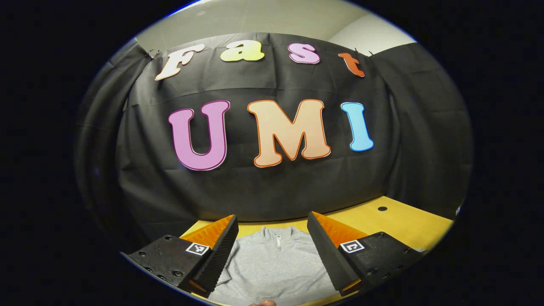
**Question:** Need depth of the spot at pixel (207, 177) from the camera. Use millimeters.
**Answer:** 534

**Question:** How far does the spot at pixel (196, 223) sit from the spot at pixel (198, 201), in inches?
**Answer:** 6.1

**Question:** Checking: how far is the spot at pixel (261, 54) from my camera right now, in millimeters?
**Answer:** 534

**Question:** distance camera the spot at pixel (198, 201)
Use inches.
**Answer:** 21.1

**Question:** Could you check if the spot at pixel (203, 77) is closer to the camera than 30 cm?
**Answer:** No.

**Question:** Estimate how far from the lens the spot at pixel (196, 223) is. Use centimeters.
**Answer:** 53.2

